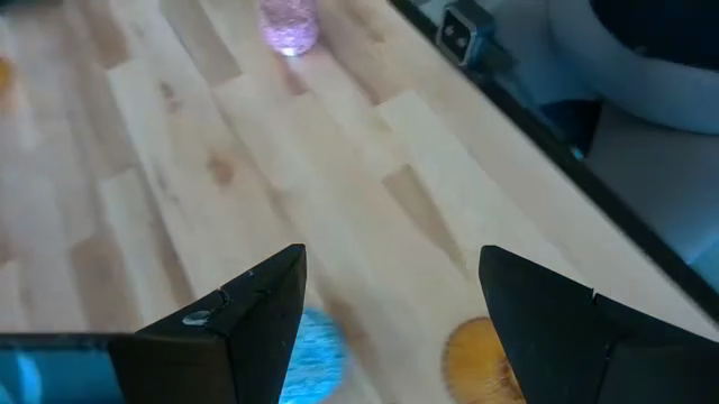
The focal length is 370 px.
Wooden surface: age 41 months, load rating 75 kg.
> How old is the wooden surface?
41 months
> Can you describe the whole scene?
A gripper with two black jaws is held over a light wooden surface made of joined strips. A few textured round objects in blue, amber and pinkish purple sit on the surface. Beyond its dark edge, at the upper right, are some pale grey shapes and a small dark device.
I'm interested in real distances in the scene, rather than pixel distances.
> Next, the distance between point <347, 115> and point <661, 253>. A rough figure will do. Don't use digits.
Twelve inches.
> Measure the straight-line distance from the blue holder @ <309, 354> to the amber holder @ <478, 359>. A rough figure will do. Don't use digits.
Five inches.
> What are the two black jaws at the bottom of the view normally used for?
They are normally used for gripping and picking up objects.
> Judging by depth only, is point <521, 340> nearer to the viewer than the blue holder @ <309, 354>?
Yes.
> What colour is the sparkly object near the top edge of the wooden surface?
It is a pinkish purple.
